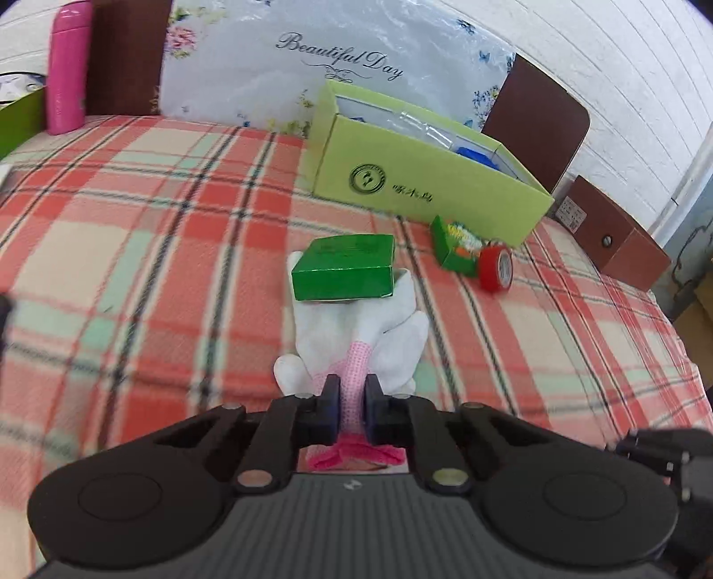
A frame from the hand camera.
I want to know how far the surface at column 220, row 316 is from the camera. Give it in millimeters.
192 mm.
Could you estimate how far the surface at column 346, row 181 is from the camera, in millimeters?
302 mm.
Could you work out the distance between the surface at column 98, row 446 and the surface at column 346, row 181, in millimeters?
288 mm.
Looking at this photo, is the surface at column 258, row 213 or the surface at column 98, row 446 farther from where the picture was taken?
The surface at column 258, row 213.
What's the camera depth reading for the surface at column 284, row 447, in millimeters?
71 mm.
If you measured from the camera, how much farther would the surface at column 425, row 330 be than the surface at column 109, row 308, in millimeters?
56 mm.
Estimate, in the real 3D scene, the distance from the surface at column 220, row 316 to the surface at column 109, row 308. Give it in millimeters.
74 mm.
What's the spatial distance between the surface at column 284, row 447 and the surface at column 425, row 330, in millimeters?
162 mm.
